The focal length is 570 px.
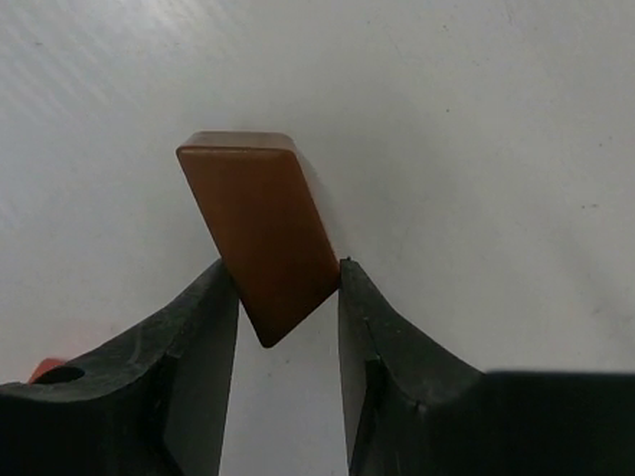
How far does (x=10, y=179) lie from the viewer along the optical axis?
160mm

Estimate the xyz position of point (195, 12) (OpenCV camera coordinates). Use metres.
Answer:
(-0.034, -0.063, 0.154)

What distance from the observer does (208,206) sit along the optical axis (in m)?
0.128

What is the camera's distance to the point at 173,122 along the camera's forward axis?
16.2 cm

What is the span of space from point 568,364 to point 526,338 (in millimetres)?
20

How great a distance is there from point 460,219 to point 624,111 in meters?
0.064

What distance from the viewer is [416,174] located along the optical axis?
0.177 meters

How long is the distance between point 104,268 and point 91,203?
0.067ft

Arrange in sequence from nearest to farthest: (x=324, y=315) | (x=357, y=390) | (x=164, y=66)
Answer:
(x=357, y=390) → (x=164, y=66) → (x=324, y=315)

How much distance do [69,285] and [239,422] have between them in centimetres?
7.1

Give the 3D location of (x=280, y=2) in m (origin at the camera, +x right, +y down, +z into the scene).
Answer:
(-0.011, -0.067, 0.156)

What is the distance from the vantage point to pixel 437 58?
16.7 centimetres

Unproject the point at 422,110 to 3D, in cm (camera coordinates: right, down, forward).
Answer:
(3.2, -3.9, 17.1)

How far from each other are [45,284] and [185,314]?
0.089 meters

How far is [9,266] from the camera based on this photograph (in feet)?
0.548

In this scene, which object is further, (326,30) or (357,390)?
(326,30)

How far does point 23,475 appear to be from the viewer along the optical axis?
0.142 ft

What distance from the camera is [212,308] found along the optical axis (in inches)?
4.20

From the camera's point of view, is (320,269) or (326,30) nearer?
(320,269)

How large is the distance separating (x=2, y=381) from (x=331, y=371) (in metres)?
0.104

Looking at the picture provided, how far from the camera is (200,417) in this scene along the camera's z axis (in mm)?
94

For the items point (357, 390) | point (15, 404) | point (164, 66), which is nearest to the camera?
point (15, 404)

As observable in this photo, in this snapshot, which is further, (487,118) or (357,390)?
(487,118)
